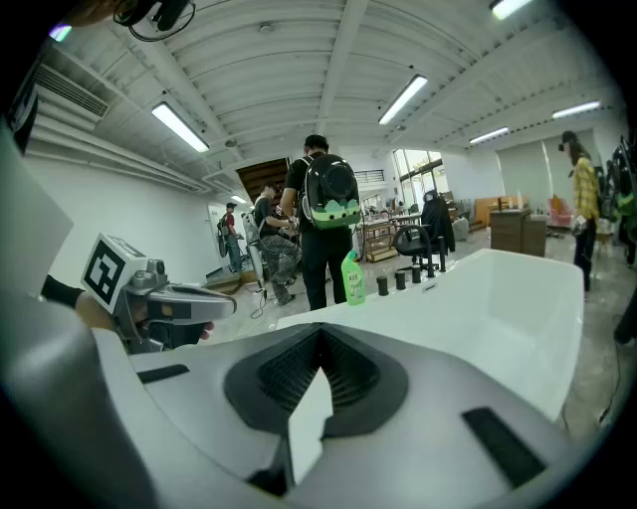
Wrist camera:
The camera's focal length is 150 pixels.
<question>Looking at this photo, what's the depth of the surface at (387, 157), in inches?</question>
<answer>It's roughly 172.8 in from the lens.</answer>
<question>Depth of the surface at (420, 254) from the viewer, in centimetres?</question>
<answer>It's 164.7 cm away.</answer>
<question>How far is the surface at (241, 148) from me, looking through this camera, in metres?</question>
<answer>It's about 2.556 m away.</answer>
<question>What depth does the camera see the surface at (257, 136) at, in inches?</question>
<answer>Close to 92.4 in.</answer>
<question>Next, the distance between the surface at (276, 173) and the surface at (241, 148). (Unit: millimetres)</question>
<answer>Estimated: 1114 mm.</answer>
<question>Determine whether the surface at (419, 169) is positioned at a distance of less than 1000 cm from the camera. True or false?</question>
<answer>true</answer>
